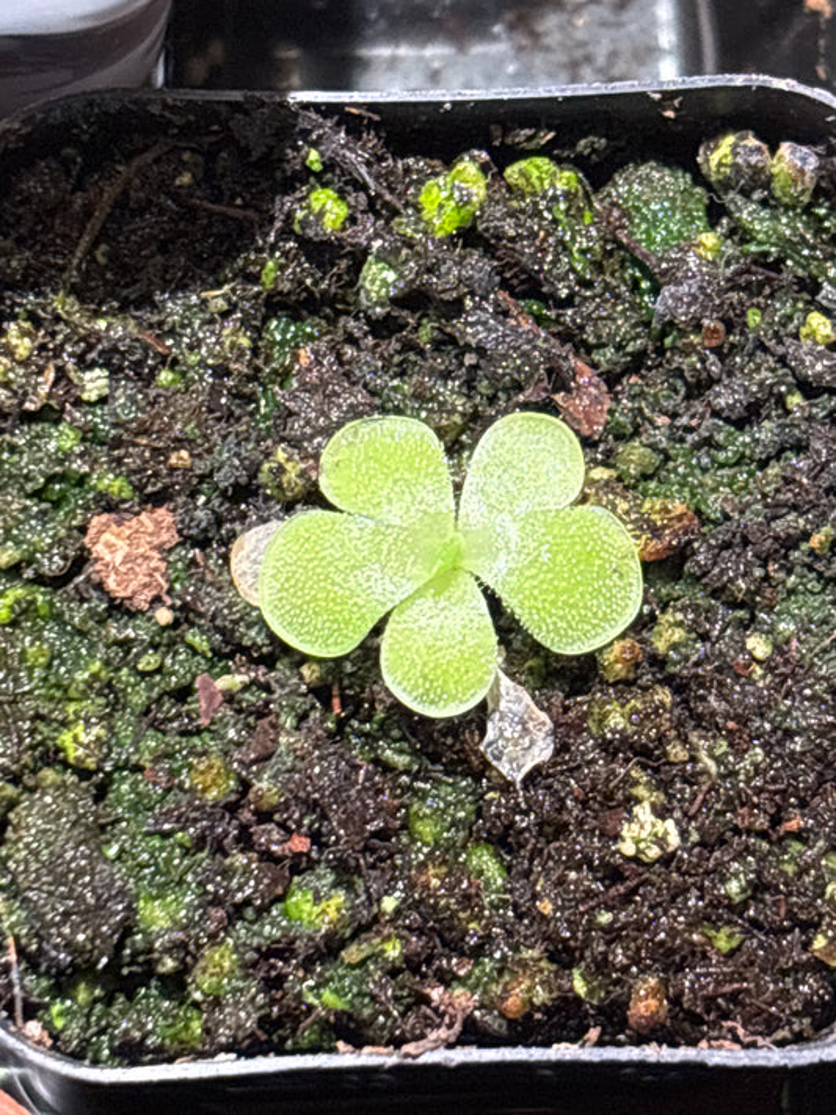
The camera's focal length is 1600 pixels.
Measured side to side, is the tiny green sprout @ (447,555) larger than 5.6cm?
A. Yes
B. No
B. No
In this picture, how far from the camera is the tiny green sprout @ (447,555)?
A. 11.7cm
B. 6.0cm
A. 11.7cm
